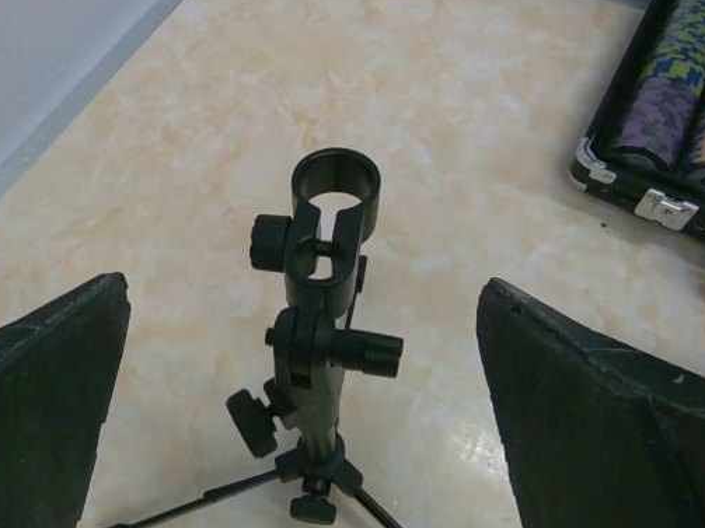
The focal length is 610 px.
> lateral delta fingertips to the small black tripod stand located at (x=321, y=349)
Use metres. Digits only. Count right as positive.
0.007
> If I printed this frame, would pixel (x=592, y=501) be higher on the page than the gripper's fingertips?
no
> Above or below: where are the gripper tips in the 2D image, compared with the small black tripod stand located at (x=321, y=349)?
above
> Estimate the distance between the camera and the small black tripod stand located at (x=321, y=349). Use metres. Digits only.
0.159
